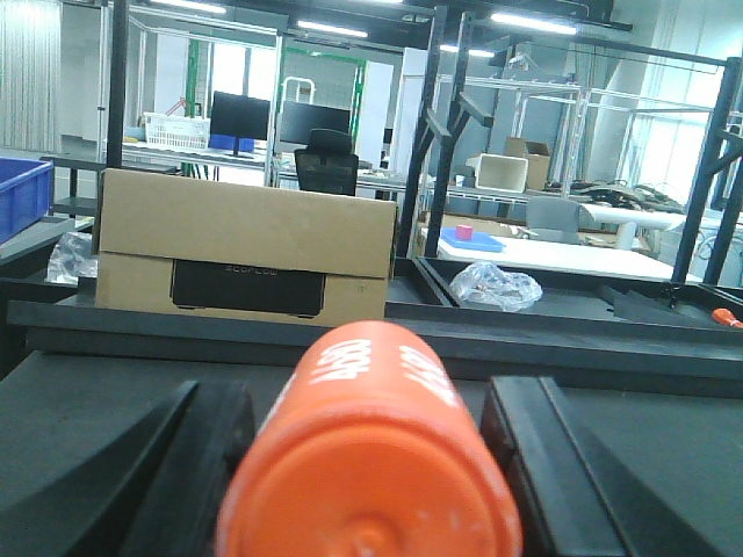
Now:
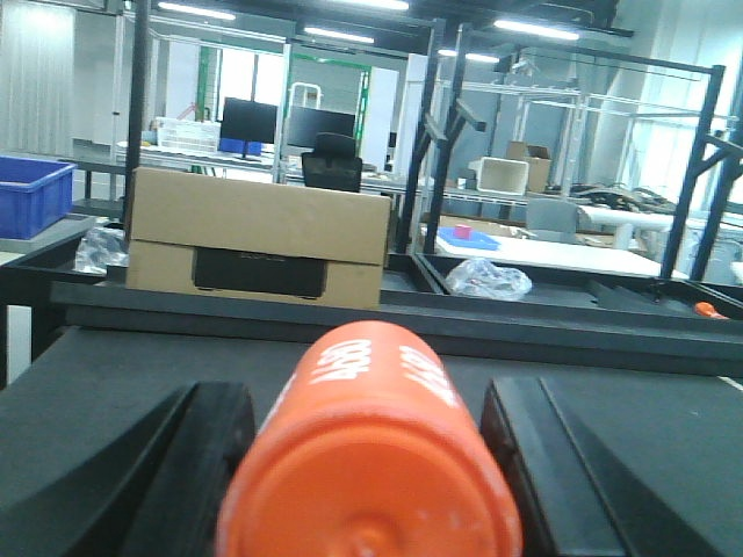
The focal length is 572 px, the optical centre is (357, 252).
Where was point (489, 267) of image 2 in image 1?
[496, 272]
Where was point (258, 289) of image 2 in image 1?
[246, 306]
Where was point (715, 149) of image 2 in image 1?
[731, 145]
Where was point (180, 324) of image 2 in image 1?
[158, 347]
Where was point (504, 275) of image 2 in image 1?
[512, 281]
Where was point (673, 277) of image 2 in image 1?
[687, 281]
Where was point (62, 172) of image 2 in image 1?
[35, 171]
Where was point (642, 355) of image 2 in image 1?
[672, 375]
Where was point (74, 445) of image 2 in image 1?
hidden
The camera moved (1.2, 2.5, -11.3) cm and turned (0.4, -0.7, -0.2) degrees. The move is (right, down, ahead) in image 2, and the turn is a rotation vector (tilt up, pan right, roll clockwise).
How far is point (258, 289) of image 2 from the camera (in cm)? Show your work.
In image 1: (246, 306)
Lens distortion: small
With the camera's turn undone = (246, 306) rotated by (-0.4, 0.7, 0.2) degrees = (253, 310)
Shift in y = 310 − 289 = 21 px
Pixels from centre = 310 − 252 = 58 px
Depth = (focal length × move down − pixels from centre × move ahead) / shift = (572 × 2.5 − 58 × (-11.3)) / 21 = (1430 − (-655.4)) / 21 = 2085.4 / 21 = 99.3 cm
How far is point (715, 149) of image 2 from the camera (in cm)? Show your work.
In image 1: (731, 145)
Lens distortion: small
With the camera's turn undone = (731, 145) rotated by (-0.4, 0.7, 0.2) degrees = (741, 150)
Shift in x = 741 − 715 = 26 px
Pixels from centre = 741 − 357 = 384 px
Depth = (focal length × move right − pixels from centre × move ahead) / shift = (572 × 1.2 − 384 × (-11.3)) / 26 = (686.4 − (-4339.2)) / 26 = 5025.6 / 26 = 193.3 cm
